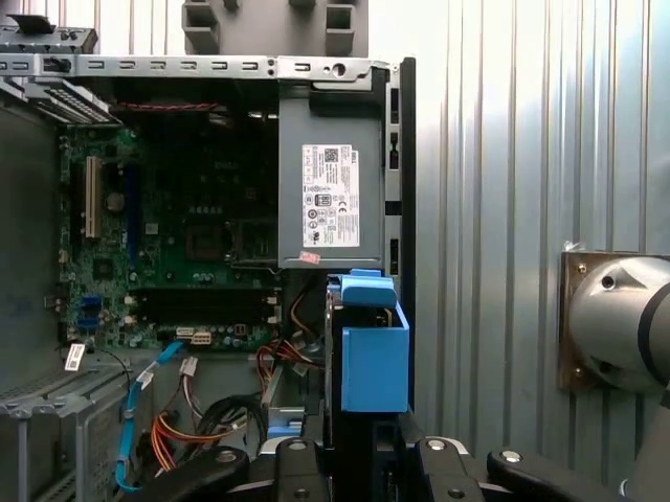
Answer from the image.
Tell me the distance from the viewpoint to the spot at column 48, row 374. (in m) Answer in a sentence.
The spot at column 48, row 374 is at a depth of 0.417 m.
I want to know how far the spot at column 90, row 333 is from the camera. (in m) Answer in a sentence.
The camera sees the spot at column 90, row 333 at a depth of 0.445 m.
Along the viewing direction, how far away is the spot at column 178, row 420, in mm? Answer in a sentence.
From the lens, the spot at column 178, row 420 is about 452 mm away.
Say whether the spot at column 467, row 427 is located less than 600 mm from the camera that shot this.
yes
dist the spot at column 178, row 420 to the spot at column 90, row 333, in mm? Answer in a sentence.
The distance separating the spot at column 178, row 420 and the spot at column 90, row 333 is roughly 135 mm.
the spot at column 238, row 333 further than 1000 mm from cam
no
